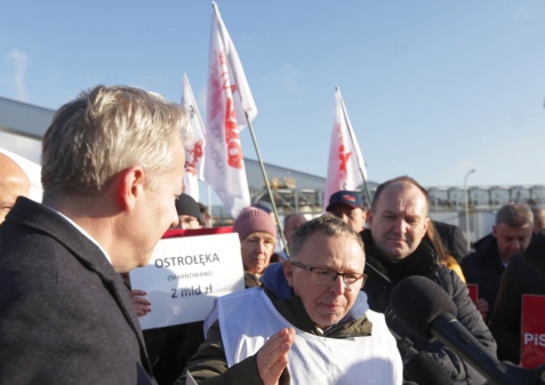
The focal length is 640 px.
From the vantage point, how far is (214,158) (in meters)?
7.88

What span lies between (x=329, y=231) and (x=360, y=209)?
2.91 metres

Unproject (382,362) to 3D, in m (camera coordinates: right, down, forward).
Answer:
(0.38, 0.59, 2.20)

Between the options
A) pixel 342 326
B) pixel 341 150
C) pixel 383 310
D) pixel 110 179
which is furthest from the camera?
pixel 341 150

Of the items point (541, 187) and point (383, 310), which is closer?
point (383, 310)

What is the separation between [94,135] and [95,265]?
0.28 metres

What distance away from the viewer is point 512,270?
355 centimetres

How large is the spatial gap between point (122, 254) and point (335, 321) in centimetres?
112

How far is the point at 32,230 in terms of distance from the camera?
1.19m

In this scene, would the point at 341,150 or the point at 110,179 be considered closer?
the point at 110,179

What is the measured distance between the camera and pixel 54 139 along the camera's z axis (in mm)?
1347

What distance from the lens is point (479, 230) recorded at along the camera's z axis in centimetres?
3947

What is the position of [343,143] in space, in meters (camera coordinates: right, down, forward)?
(1.08, -0.75, 9.86)

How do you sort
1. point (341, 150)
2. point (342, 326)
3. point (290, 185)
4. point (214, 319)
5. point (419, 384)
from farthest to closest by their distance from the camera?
1. point (290, 185)
2. point (341, 150)
3. point (214, 319)
4. point (342, 326)
5. point (419, 384)

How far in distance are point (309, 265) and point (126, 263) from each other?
1040mm

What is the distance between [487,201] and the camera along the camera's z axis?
1685 inches

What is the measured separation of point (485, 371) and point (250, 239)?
312cm

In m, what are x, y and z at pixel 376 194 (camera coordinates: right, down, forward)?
(0.61, 0.01, 3.75)

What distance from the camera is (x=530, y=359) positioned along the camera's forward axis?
3023 millimetres

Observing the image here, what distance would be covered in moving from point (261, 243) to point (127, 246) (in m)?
2.81

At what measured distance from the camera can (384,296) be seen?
10.9 ft

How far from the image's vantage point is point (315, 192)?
39.7 m

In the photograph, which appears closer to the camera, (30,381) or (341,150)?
(30,381)
